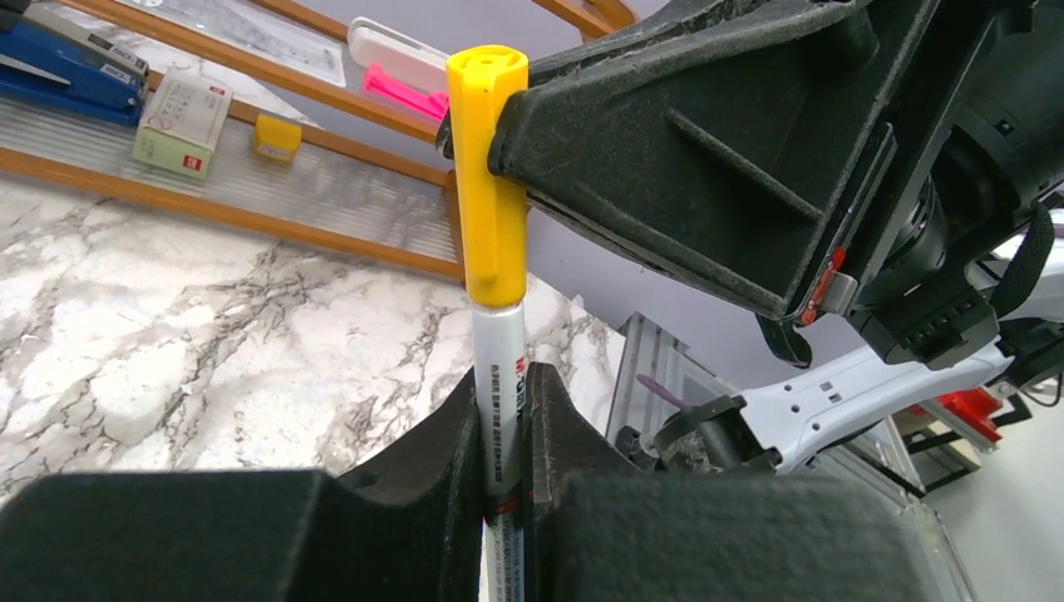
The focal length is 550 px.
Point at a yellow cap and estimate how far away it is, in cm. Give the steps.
Location: (486, 68)
Edge pixels: (487, 45), (487, 306)
Apparent size = 306 - 45 = 261 px
Physical size ≈ 4.2 cm
Depth = focal length · physical size / apparent size = 550 · 4.2 / 261 = 8.9 cm
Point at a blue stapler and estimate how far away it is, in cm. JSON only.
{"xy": [68, 69], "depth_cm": 43.0}
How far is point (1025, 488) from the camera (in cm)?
209.8
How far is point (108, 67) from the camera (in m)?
0.45
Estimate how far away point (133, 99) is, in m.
0.46
